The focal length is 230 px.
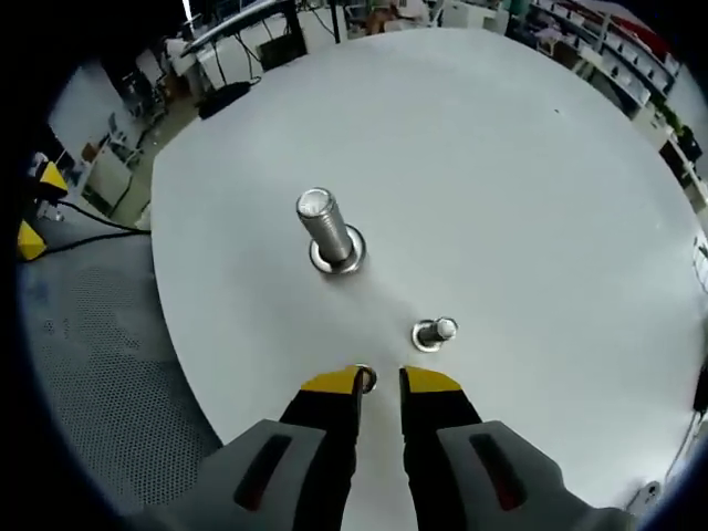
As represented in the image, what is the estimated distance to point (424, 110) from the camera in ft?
0.729

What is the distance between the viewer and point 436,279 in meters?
0.151

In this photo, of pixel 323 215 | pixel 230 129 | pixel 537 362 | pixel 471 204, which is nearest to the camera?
pixel 323 215

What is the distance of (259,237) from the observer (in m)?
0.175

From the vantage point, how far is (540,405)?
0.111 m

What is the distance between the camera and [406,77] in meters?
0.259

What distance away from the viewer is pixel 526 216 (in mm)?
164

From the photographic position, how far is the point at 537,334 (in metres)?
0.130

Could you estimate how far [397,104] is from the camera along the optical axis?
0.229 meters

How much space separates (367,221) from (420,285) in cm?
6.1

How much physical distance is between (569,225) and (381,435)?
0.231 m

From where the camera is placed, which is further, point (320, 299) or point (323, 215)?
point (320, 299)

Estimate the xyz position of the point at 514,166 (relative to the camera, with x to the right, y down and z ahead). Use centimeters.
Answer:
(14.1, -9.7, 18.5)

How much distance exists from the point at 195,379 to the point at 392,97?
0.361m

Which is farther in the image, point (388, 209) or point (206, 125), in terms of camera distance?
point (206, 125)

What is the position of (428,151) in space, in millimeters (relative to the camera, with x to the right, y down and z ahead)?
(53, -106, 195)

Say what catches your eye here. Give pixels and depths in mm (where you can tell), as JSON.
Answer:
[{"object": "small bolt", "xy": [435, 331]}, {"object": "large threaded stud", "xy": [328, 229], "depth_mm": 111}, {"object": "small washer", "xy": [366, 379]}, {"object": "white round table", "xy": [498, 166], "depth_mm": 185}]

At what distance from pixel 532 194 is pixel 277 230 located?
22.7 cm
